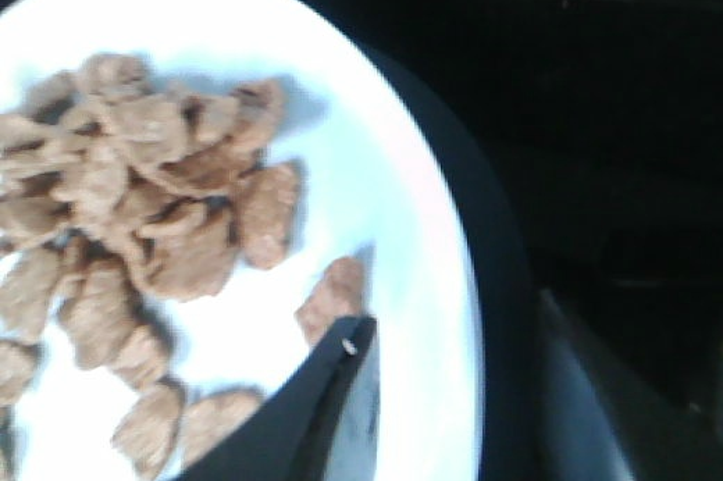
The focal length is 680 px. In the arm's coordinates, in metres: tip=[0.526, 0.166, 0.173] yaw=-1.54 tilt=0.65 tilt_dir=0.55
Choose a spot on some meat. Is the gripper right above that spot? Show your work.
Meat: pixel (335, 296)
Where the gripper would land: (486, 357)
Gap right in the image ~ -0.041 m
Gap up in the image ~ 0.012 m
Image right, in the arm's axes = (cos(yaw), sin(yaw)) = (cos(-1.54), sin(-1.54)) = (0.031, -1.000)
Image up, in the arm's axes = (-sin(yaw), cos(yaw)) = (1.000, 0.031)
Move = gap right * image right + gap up * image up = -0.041 * (0.031, -1.000) + 0.012 * (1.000, 0.031) = (0.011, 0.041) m
Target = tip + move = (0.526, 0.166) + (0.011, 0.041) = (0.537, 0.207) m
Distance to move = sqrt(0.011**2 + 0.041**2) = 0.042 m
Lined up (within 0.02 m)? 0.042 >= 0.02, so no
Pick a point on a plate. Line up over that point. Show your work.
Plate: pixel (214, 28)
Where the gripper would land: (486, 357)
Gap right in the image ~ -0.067 m
Gap up in the image ~ 0.077 m
Image right, in the arm's axes = (cos(yaw), sin(yaw)) = (cos(-1.54), sin(-1.54)) = (0.031, -1.000)
Image up, in the arm's axes = (-sin(yaw), cos(yaw)) = (1.000, 0.031)
Move = gap right * image right + gap up * image up = -0.067 * (0.031, -1.000) + 0.077 * (1.000, 0.031) = (0.075, 0.069) m
Target = tip + move = (0.526, 0.166) + (0.075, 0.069) = (0.601, 0.235) m
Distance to move = sqrt(0.075**2 + 0.069**2) = 0.102 m
Lined up before moving (within 0.02 m)? 0.102 >= 0.02, so no
